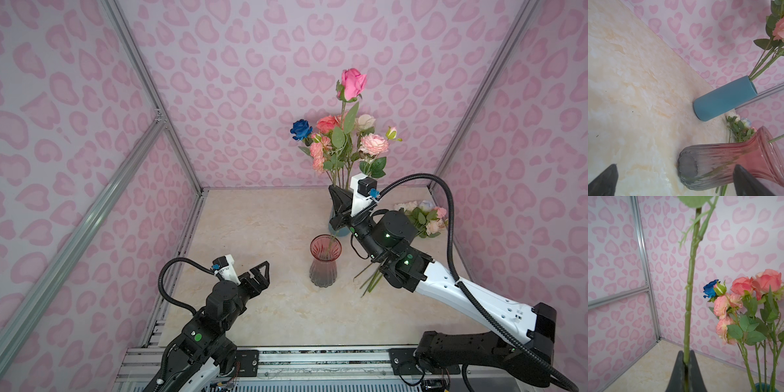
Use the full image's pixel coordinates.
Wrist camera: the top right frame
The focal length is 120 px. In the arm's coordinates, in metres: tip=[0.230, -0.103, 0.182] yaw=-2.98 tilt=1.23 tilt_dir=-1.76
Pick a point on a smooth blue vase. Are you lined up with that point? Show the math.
Smooth blue vase: pixel (726, 99)
Going straight down, the gripper lands at: (598, 185)
Offset right in the image ~ 0.285 m
Offset up in the image ~ 0.234 m
Image right, in the arm's axes = (cos(yaw), sin(yaw)) = (cos(-2.98), sin(-2.98)) = (-0.987, -0.161)
Image up, in the arm's axes = (-sin(yaw), cos(yaw)) = (0.161, -0.987)
Move = offset right * image right + offset up * image up = 0.285 * (-0.987, -0.161) + 0.234 * (0.161, -0.987) = (-0.244, -0.277) m
Goal = tip + move = (0.230, -0.103) + (-0.244, -0.277) = (-0.014, -0.380) m
Distance to move = sqrt((-0.244)**2 + (-0.277)**2) = 0.369 m
Lined up (within 0.02 m)? 0.369 >= 0.02, so no
